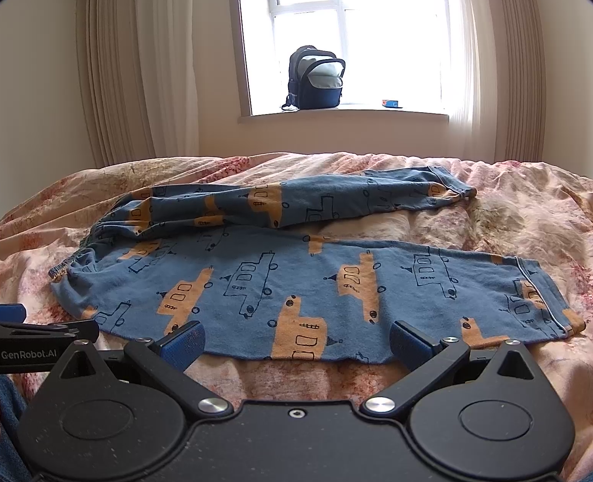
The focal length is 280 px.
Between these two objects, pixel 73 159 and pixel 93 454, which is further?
pixel 73 159

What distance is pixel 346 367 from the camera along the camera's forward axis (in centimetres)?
20.8

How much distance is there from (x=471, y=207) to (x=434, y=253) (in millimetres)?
140

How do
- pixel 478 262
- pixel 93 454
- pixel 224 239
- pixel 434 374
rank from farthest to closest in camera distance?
pixel 224 239
pixel 478 262
pixel 434 374
pixel 93 454

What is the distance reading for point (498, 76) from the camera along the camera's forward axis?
109.0 cm

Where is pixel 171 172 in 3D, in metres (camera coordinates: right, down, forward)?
(-0.288, -0.161, 0.607)

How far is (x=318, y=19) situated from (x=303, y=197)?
7.690 ft

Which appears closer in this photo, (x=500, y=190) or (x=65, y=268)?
(x=65, y=268)

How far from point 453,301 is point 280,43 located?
250.7cm

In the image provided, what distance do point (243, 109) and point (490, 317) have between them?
1.85 metres

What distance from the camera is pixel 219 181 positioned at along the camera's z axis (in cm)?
52.7

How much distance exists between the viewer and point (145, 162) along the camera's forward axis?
625mm

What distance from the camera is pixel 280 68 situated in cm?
180.5

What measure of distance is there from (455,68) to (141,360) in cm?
191.5

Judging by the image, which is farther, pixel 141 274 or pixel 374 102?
pixel 374 102

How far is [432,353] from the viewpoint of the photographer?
9.0cm

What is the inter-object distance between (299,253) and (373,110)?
1.54 m

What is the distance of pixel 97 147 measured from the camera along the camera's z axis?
1862 millimetres

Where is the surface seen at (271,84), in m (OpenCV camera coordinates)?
(-0.176, -1.124, 1.845)

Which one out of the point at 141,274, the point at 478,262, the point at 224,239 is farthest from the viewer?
the point at 224,239

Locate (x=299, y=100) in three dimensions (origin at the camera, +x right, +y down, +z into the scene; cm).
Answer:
(1.8, -92.8, 173.8)

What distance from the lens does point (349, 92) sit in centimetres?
188.0

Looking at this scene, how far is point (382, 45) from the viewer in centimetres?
182.4
